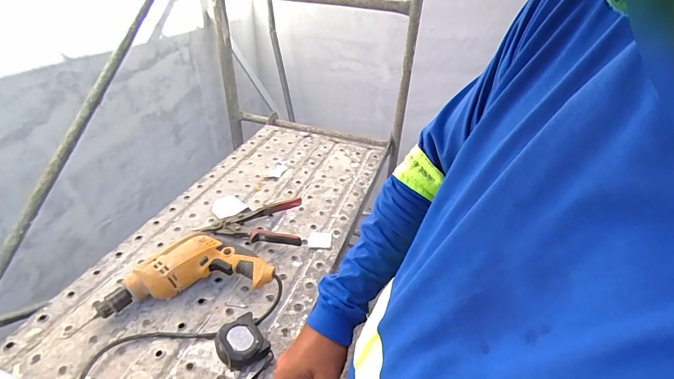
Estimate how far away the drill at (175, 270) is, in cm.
61.0
